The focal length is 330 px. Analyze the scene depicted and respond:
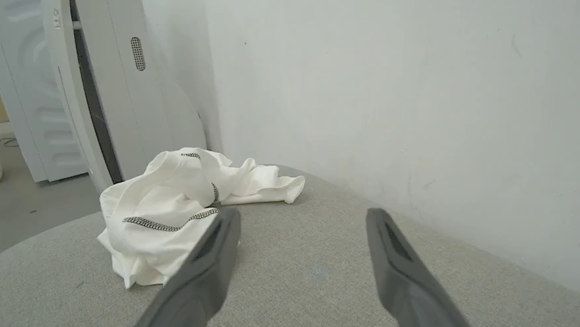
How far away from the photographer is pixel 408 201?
602 mm

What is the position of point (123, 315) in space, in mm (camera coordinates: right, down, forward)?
(-149, 135, 281)

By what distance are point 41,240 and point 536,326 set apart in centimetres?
56.8

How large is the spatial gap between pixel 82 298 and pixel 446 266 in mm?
364

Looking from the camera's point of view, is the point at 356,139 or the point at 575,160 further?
the point at 356,139

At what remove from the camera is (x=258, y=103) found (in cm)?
92.8

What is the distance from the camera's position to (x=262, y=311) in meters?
0.27

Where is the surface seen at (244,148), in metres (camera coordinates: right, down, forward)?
(-0.143, -0.048, 1.058)

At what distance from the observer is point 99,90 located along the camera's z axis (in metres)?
0.91

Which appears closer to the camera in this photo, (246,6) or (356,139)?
(356,139)

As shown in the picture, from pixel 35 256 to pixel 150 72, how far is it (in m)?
0.70

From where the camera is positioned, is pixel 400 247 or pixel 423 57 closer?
pixel 400 247

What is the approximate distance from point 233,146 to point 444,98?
74.6cm

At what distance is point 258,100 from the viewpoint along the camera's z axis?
0.93 m

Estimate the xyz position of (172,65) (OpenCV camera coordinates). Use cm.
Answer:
(-45.6, -38.2, 134.4)

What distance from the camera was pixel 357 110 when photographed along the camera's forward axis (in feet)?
2.15

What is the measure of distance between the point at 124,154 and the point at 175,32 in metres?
0.51

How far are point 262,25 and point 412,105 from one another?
1.481ft

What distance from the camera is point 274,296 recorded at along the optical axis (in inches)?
11.09

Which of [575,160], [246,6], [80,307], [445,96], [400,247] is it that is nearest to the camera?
[400,247]

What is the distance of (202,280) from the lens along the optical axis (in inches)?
3.03

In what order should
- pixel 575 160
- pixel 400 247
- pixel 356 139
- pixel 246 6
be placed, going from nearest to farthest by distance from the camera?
pixel 400 247 < pixel 575 160 < pixel 356 139 < pixel 246 6

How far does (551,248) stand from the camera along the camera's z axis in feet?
1.38
